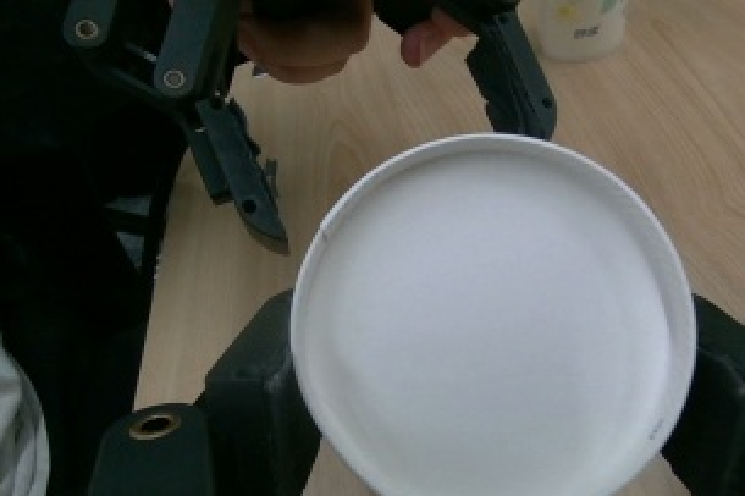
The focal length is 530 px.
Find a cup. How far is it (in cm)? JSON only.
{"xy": [497, 331], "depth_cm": 7.8}
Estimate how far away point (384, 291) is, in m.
0.080
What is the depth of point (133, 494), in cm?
5.8
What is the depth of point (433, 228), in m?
0.080
